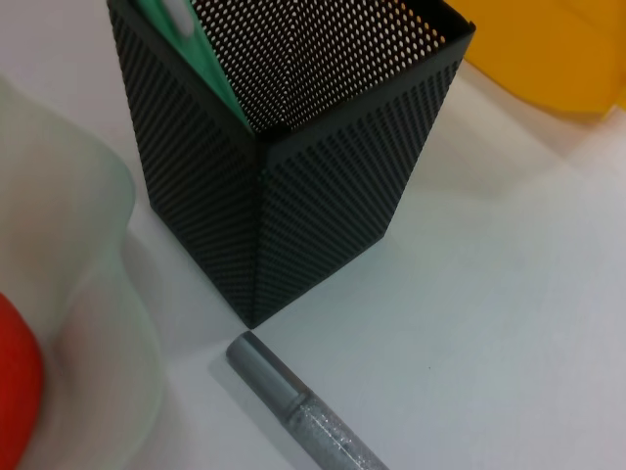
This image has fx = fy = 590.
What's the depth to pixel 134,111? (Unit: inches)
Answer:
7.3 in
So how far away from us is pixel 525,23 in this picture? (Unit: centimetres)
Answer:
25.4 cm
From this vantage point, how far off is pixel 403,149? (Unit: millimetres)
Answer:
182 mm
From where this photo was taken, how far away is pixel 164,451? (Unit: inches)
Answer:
7.6 in
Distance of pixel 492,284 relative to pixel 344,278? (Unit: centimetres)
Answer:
5.9 cm
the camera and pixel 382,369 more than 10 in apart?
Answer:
No
